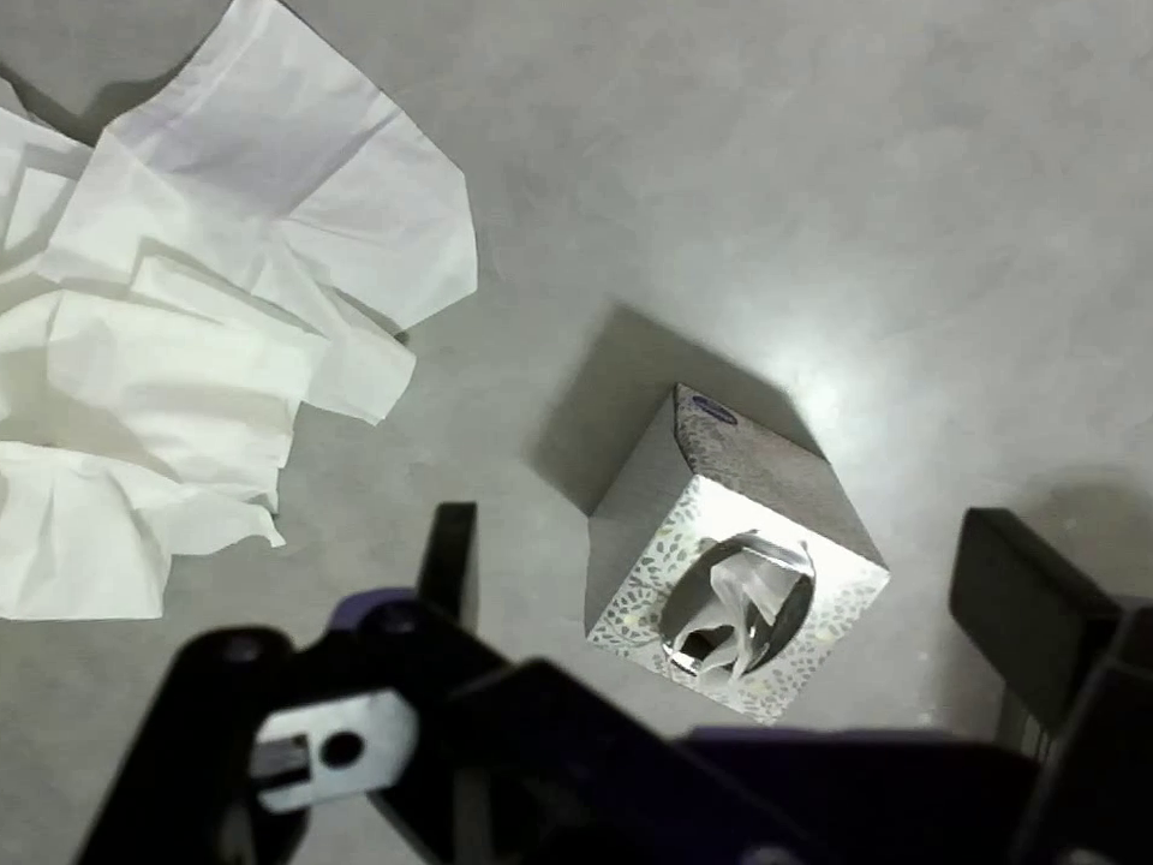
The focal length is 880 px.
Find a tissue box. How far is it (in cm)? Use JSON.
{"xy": [716, 482], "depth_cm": 41.4}
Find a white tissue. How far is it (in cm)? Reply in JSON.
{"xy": [177, 254], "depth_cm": 48.8}
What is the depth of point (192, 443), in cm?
50.0
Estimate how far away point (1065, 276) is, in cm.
49.4
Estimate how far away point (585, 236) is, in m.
0.504
